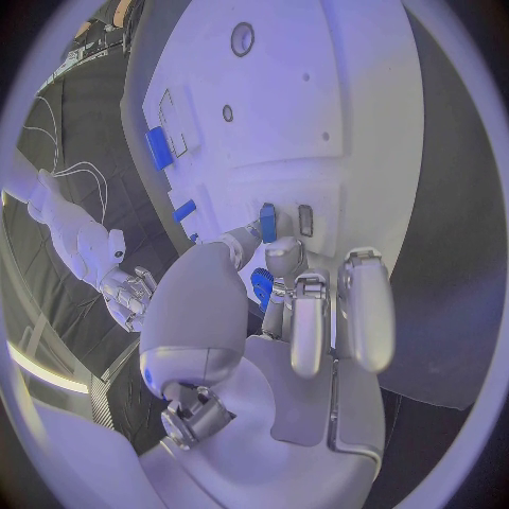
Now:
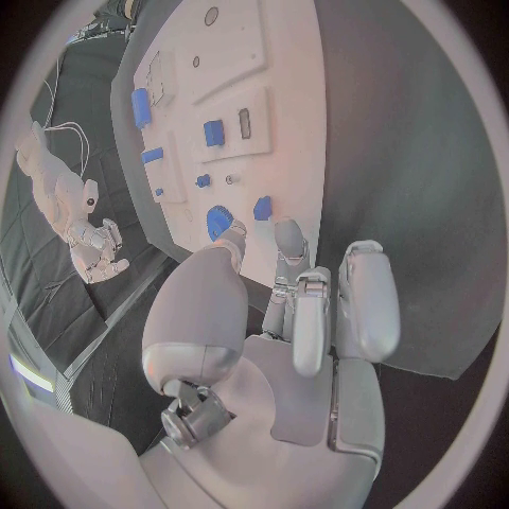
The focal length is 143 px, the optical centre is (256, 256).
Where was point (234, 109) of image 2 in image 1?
[293, 197]
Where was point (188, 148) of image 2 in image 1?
[226, 209]
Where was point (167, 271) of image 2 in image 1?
hidden
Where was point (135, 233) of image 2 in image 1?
[163, 242]
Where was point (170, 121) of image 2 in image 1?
[198, 171]
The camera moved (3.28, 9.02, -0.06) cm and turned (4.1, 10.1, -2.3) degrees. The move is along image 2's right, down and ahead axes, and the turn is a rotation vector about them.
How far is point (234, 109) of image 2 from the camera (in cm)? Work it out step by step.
In image 1: (293, 197)
Lens distortion: too large to triangulate
Depth by eye ≈ 11.6 cm
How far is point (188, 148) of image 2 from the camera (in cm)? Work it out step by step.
In image 1: (226, 209)
Lens distortion: too large to triangulate
Depth by eye ≈ 17.9 cm
